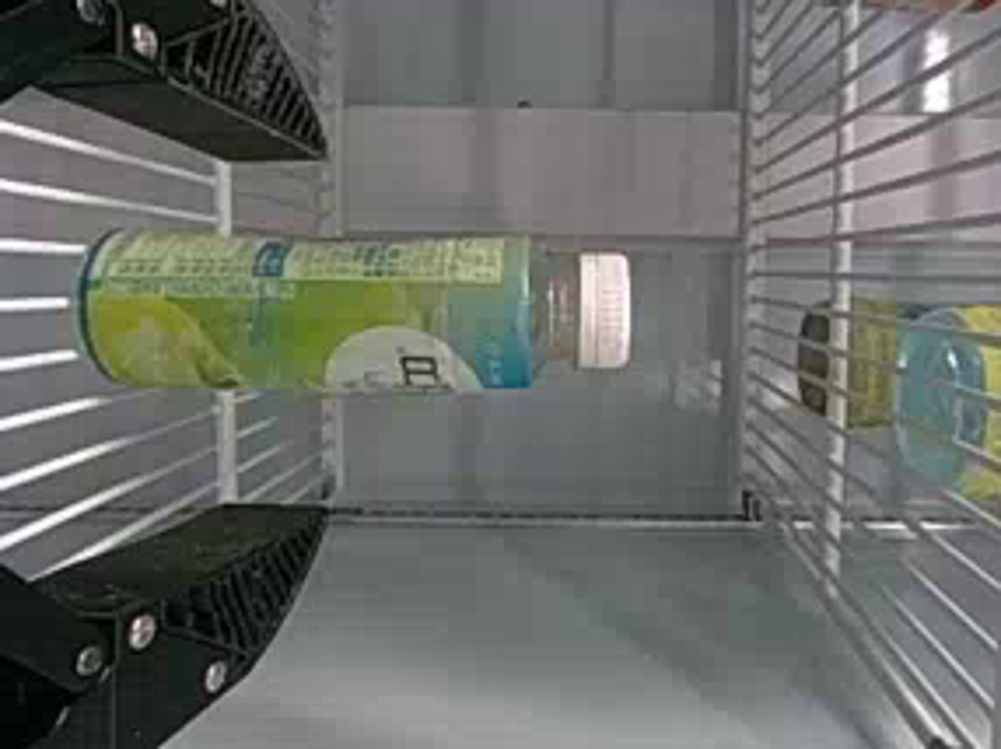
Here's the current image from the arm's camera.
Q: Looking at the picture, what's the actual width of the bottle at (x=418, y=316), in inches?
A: 2.0
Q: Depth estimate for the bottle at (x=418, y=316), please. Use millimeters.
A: 243
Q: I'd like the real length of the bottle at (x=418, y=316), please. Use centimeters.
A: 17.7
